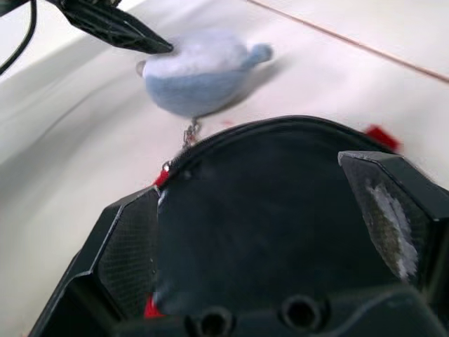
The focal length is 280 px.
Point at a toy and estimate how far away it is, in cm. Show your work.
Position in the image: (192, 81)
Edges: (155, 102), (242, 42)
Size in the image = √((242 - 155)² + (102 - 42)²) = 106 px
Actual size ≈ 8.6 cm
Distance = focal length · actual size / size in the image = 280 · 8.6 / 106 = 22.7 cm
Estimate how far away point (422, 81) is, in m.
0.22
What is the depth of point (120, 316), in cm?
6.4
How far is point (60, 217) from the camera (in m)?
0.20
